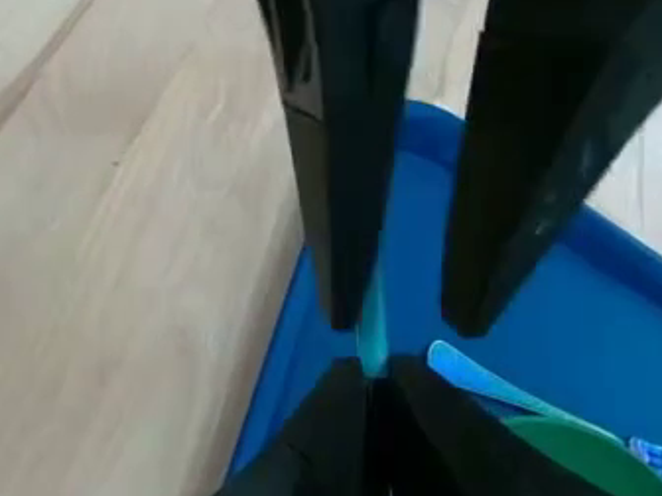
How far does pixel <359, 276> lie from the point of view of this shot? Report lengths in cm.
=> 10.9 centimetres.
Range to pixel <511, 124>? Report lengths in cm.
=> 11.1 centimetres.
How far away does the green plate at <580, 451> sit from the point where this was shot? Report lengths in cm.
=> 30.0 centimetres.
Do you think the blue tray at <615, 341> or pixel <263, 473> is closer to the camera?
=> Pixel <263, 473>.
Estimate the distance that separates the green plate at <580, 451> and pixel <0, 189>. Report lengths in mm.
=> 278 millimetres.
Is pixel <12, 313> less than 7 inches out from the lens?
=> No.
